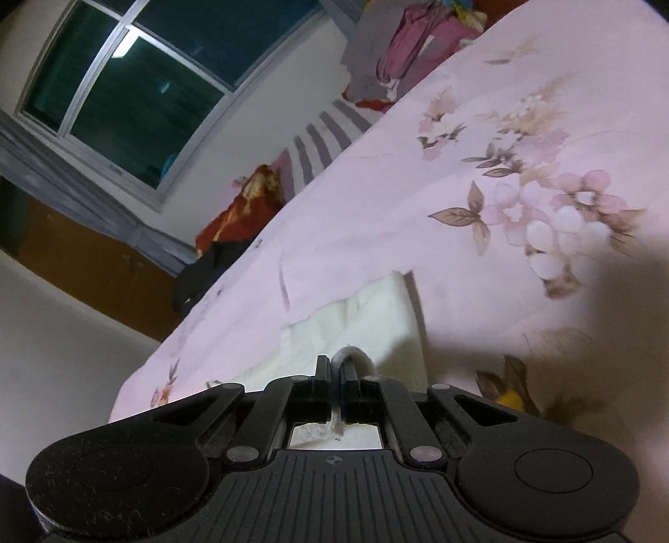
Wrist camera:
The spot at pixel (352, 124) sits 1.1 metres from the camera.
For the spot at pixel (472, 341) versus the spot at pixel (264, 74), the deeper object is the spot at pixel (264, 74).
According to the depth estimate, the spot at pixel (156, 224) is 1.8 metres from the camera.
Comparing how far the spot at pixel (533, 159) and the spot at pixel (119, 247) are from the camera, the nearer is the spot at pixel (533, 159).
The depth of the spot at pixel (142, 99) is 1.3 metres.
